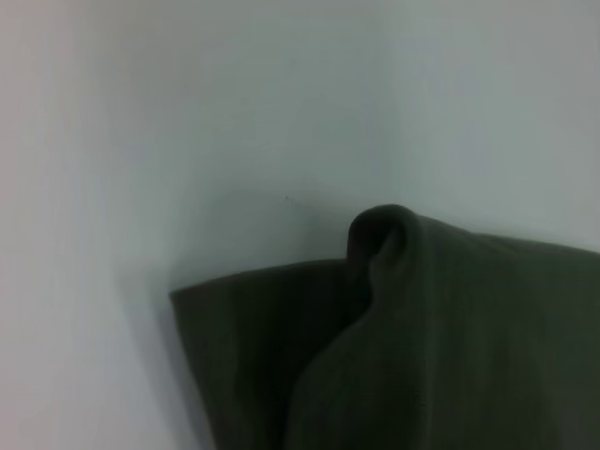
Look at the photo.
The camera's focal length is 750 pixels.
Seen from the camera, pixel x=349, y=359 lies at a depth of 20 cm.
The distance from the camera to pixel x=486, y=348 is 23 cm.
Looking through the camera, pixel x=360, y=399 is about 20 cm away.
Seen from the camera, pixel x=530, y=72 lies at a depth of 31 cm.
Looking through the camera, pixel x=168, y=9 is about 21 cm away.
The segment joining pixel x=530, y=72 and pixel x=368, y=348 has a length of 16 cm.
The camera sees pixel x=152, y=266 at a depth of 19 cm.
